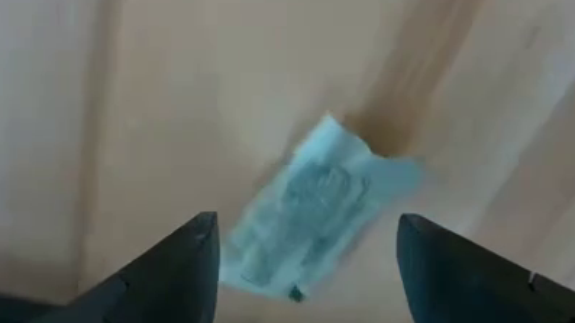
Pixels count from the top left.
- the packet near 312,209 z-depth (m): 0.12
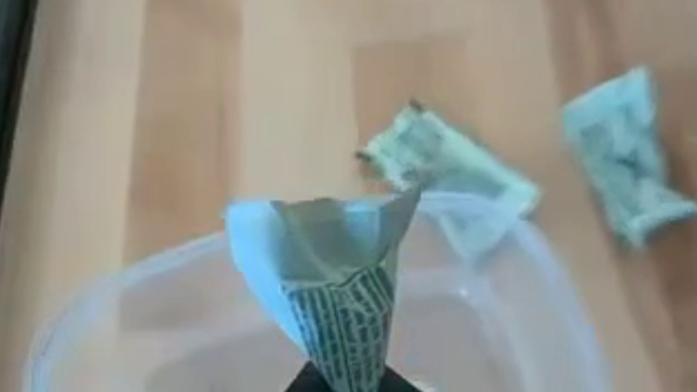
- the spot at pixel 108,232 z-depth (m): 0.26
